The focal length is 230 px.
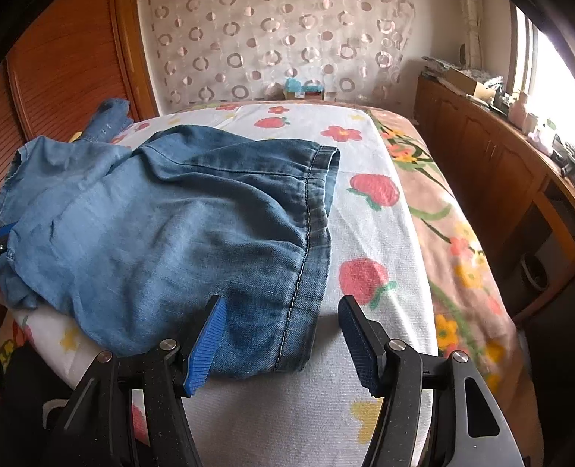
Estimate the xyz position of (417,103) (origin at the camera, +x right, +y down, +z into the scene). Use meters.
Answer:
(1.159, -1.167, 1.574)

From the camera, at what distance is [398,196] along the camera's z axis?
190 millimetres

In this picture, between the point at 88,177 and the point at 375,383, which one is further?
the point at 88,177

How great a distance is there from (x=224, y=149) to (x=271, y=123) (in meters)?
0.125

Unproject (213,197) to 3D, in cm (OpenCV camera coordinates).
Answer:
(-6.2, -3.0, 18.6)

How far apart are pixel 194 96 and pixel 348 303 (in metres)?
2.335

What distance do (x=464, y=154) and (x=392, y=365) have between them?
1.561 m

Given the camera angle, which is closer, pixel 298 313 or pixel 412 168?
pixel 298 313

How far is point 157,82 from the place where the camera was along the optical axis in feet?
5.340

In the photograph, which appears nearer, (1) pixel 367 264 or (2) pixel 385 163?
(1) pixel 367 264

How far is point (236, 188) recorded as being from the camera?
18.4 centimetres

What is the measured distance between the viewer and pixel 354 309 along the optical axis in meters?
0.097

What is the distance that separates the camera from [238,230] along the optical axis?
0.160 m

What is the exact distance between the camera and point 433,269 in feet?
1.408

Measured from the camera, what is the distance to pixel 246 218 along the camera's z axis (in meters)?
0.166

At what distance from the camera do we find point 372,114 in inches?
43.40

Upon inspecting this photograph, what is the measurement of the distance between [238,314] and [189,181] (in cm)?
13.8

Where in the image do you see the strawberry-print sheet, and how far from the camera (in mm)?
(366, 232), 161 mm
